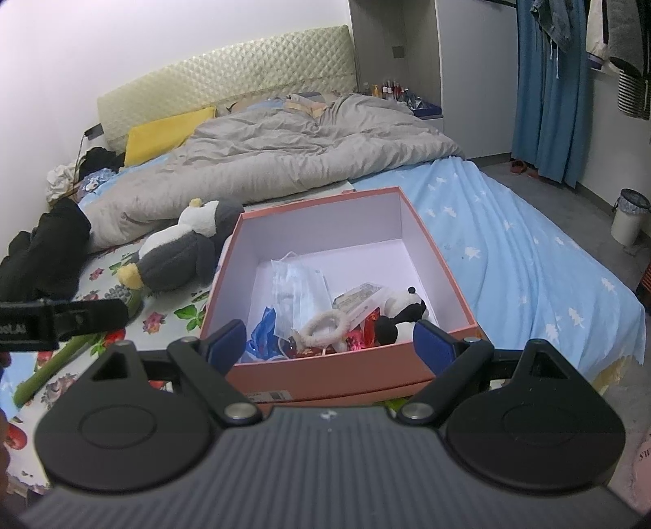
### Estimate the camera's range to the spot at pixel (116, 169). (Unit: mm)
The camera sees the spot at pixel (116, 169) at a depth of 1536 millimetres.

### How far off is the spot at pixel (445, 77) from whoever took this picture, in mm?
The spot at pixel (445, 77) lies at roughly 1586 millimetres from the camera.

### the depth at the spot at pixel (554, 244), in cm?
The range from the camera to the spot at pixel (554, 244) is 52.3 centimetres.

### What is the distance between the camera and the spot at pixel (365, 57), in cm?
In this image, the depth of the spot at pixel (365, 57) is roughly 181.2 centimetres.

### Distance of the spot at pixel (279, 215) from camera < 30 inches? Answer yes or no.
Yes

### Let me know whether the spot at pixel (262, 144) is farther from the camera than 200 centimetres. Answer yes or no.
No

